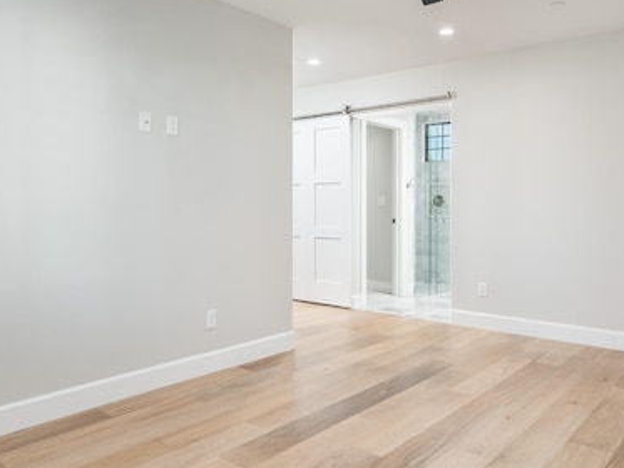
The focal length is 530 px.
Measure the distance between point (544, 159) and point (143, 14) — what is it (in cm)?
326

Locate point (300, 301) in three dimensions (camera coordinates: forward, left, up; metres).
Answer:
(6.46, 0.13, -0.82)

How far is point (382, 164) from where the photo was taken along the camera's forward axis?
7.07m

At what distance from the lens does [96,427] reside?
2.78 meters

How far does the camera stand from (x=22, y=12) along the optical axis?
281 centimetres

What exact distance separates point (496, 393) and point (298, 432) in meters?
1.26

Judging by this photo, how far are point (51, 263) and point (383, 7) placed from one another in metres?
2.64

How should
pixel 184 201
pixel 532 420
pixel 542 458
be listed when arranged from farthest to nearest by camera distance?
pixel 184 201 → pixel 532 420 → pixel 542 458

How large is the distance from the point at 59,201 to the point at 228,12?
5.71 ft

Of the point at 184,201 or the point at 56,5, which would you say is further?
the point at 184,201

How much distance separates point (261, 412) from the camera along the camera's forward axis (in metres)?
2.91

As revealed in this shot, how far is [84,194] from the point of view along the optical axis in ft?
9.95

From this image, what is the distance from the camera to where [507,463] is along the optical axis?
2223mm

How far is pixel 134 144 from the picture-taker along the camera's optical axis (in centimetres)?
324

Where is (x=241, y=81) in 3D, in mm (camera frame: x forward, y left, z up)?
(3829, 481, 1069)

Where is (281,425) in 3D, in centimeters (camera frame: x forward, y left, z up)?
(272, 15, -98)

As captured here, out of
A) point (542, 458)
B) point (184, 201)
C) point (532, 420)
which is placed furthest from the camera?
point (184, 201)

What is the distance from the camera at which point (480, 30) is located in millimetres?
4133

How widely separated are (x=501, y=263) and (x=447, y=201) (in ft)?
6.66

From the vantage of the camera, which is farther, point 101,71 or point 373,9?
point 373,9

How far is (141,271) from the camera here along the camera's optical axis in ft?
10.7

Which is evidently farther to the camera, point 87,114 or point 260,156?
point 260,156

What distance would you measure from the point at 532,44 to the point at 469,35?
2.03 feet
